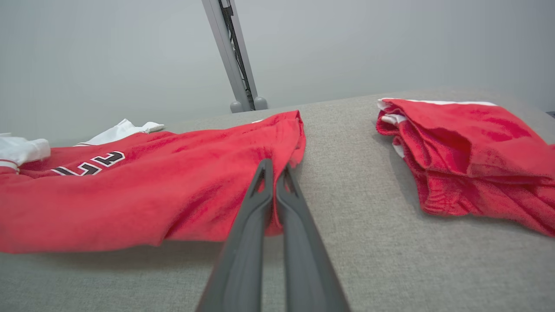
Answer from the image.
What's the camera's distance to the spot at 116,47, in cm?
~56.8 cm

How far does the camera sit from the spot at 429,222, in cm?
~16.9 cm

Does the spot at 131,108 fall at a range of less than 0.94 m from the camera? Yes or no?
yes

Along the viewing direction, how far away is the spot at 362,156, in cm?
~23.6 cm

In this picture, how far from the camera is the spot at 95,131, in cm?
~74.9 cm

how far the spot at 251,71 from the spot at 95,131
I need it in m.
~0.618 m

